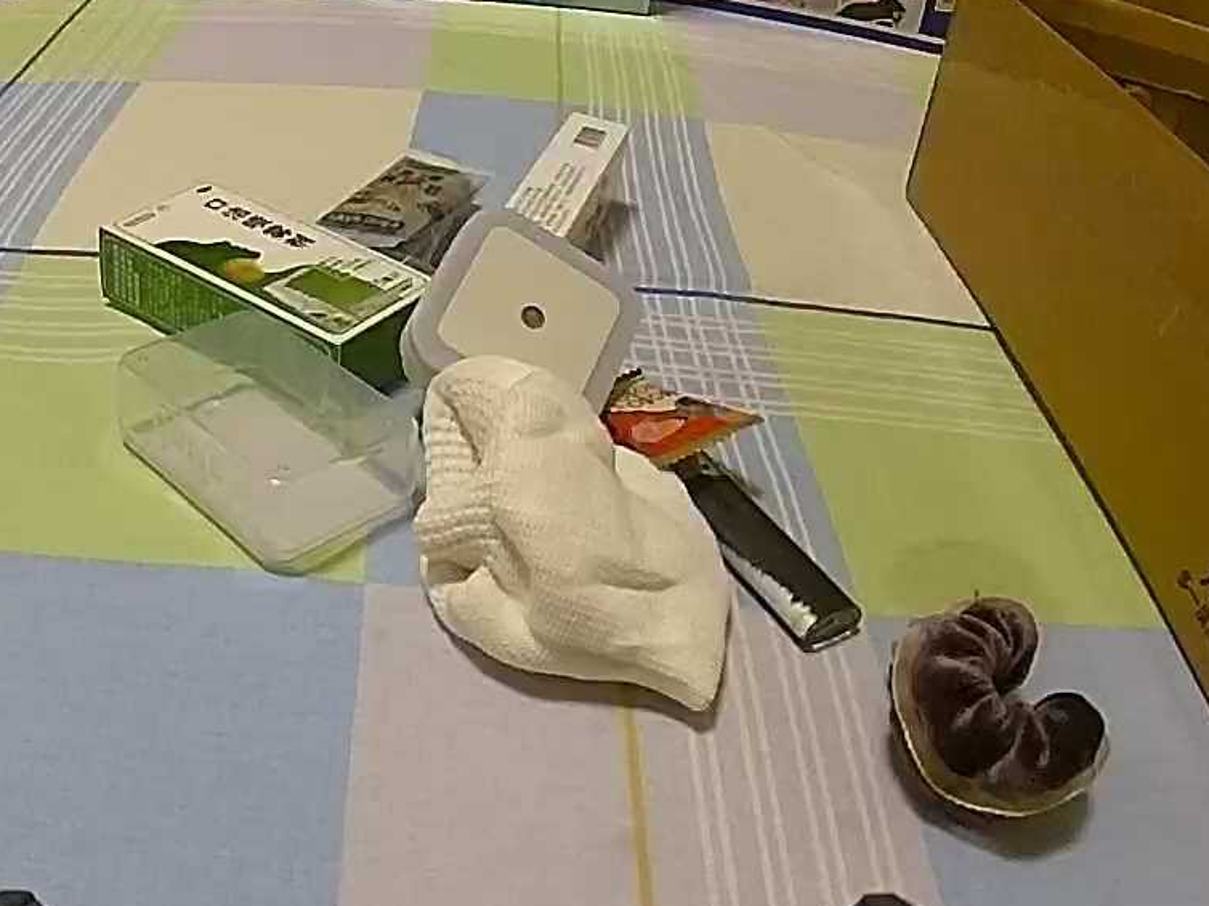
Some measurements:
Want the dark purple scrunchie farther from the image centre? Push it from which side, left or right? left
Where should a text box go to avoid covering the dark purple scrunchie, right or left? left
